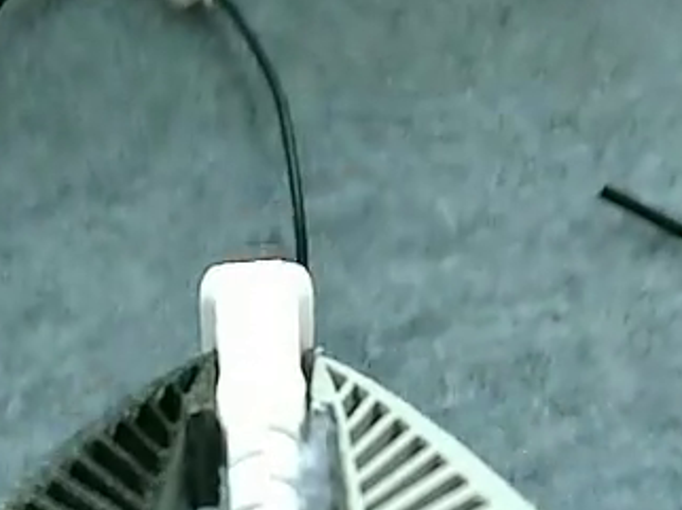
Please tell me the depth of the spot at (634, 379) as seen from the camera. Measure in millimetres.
It's about 294 mm away.

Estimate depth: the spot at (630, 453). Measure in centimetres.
28.8 cm from the camera.

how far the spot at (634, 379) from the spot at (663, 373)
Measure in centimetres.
0.9 cm

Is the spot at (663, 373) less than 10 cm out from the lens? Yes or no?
no

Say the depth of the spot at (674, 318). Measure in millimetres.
About 301 mm from the camera.

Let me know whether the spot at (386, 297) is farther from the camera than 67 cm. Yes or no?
no

